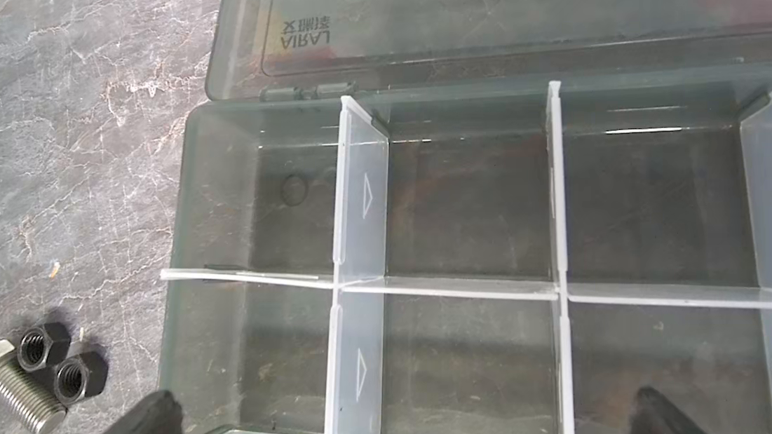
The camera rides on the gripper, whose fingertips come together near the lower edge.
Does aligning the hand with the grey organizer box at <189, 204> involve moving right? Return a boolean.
False
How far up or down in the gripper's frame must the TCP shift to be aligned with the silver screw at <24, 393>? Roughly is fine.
Down: 12 cm
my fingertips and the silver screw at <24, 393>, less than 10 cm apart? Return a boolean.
False
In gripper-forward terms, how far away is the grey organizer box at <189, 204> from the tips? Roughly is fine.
10 cm
